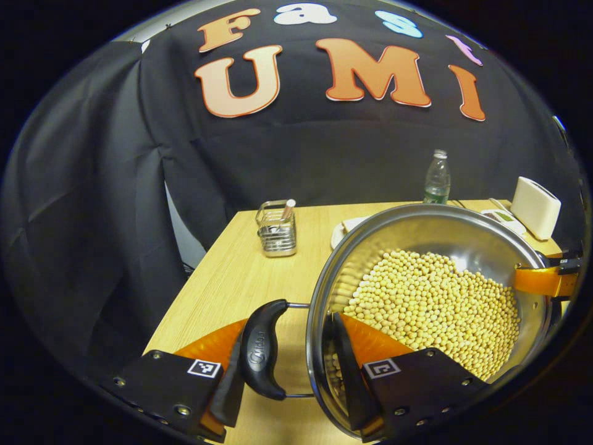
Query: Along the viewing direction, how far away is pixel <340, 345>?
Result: 8.8 cm, roughly.
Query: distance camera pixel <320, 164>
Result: I'd estimate 59.8 cm.
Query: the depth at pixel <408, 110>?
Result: About 43.8 cm.
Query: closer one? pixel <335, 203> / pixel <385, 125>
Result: Pixel <385, 125>.
